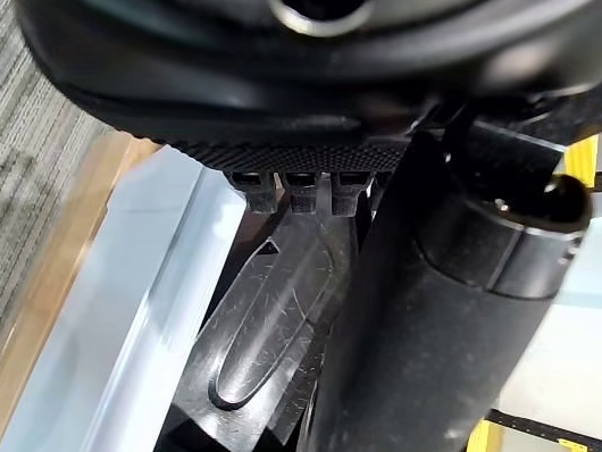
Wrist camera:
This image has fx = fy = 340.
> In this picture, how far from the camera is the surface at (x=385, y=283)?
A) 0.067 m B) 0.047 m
A
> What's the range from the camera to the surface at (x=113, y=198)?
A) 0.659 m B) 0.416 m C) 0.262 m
B
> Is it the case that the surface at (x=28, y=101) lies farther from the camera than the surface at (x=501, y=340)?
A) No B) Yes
B
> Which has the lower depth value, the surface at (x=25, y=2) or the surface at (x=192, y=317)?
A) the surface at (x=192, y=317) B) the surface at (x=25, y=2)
B
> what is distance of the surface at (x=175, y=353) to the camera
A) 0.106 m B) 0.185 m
B
